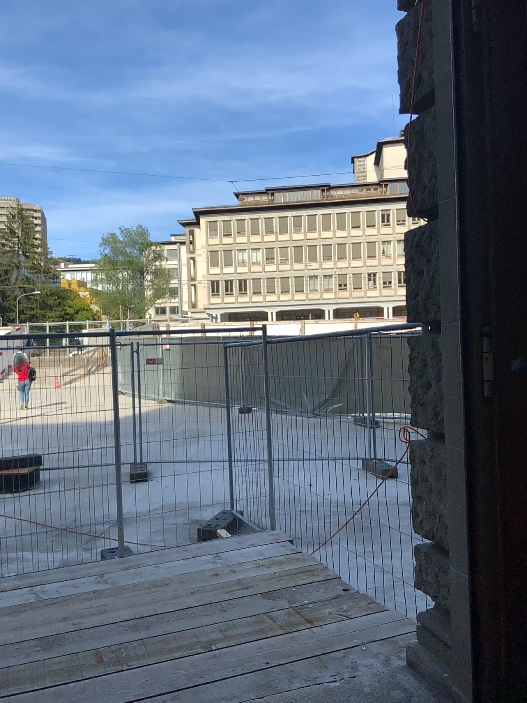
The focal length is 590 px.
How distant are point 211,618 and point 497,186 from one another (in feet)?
9.13

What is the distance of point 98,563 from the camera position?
4438 mm

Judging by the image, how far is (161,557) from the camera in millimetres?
4543

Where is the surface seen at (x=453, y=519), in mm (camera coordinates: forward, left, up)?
(2463, -801, -736)

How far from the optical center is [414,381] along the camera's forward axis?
2.85 meters

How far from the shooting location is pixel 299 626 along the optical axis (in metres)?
3.26

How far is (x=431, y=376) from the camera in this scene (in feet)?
8.83

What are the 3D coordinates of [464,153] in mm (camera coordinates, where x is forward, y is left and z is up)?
(1989, -684, 645)

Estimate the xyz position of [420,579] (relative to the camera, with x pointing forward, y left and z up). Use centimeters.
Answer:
(286, -77, -115)

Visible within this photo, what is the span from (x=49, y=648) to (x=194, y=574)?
1.16 metres

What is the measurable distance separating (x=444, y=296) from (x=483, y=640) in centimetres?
128

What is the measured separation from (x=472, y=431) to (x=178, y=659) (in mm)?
1978

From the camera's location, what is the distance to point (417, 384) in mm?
2824

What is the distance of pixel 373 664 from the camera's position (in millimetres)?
2850

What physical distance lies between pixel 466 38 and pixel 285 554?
360cm

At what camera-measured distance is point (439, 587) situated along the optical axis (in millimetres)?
2604

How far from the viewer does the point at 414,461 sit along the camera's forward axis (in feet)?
9.39
